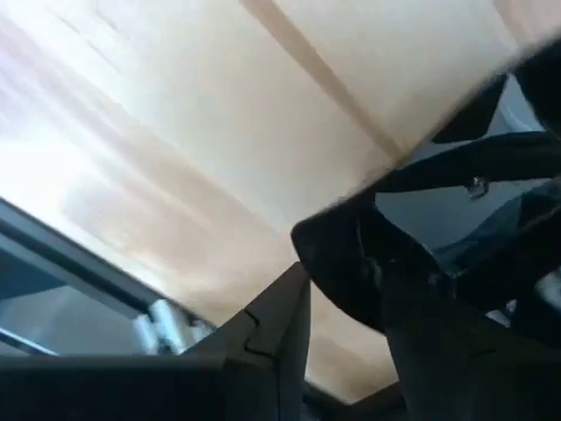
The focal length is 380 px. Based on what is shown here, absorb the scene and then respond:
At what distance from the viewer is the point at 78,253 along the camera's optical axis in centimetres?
15.5

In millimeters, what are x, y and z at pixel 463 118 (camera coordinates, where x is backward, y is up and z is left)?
(-104, 26, -52)

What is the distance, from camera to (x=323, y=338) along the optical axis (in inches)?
6.63

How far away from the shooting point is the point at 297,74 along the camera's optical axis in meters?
0.105

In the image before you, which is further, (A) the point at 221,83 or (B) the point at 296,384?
(A) the point at 221,83

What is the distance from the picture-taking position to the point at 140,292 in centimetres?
16.4

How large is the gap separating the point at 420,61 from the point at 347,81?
2.0cm

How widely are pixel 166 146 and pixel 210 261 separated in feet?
0.161

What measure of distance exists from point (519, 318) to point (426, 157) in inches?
2.73

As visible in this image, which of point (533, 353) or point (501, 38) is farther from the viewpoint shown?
point (501, 38)

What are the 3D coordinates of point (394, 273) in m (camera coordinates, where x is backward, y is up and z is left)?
(-0.096, -0.016, -0.029)

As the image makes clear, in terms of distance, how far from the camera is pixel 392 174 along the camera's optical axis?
117 mm

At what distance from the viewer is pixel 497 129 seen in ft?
0.339

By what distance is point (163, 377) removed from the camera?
1.42 inches

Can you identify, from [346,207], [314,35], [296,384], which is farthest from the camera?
[346,207]

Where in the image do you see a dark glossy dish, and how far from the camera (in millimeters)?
(345, 264), 124 millimeters

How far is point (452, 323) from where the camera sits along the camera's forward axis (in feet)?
0.218

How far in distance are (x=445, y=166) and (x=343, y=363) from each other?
0.363ft
